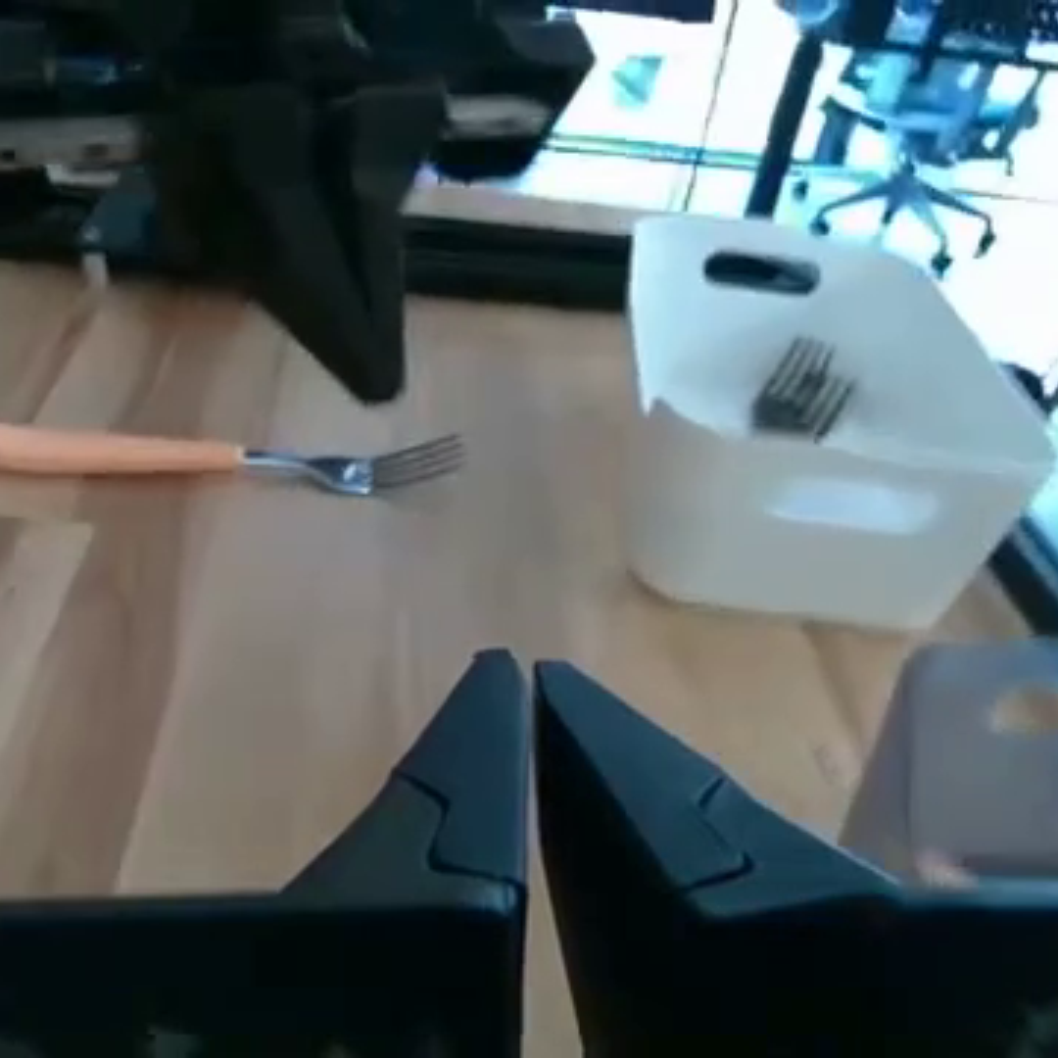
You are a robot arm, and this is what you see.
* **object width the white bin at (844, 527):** 0.145 meters
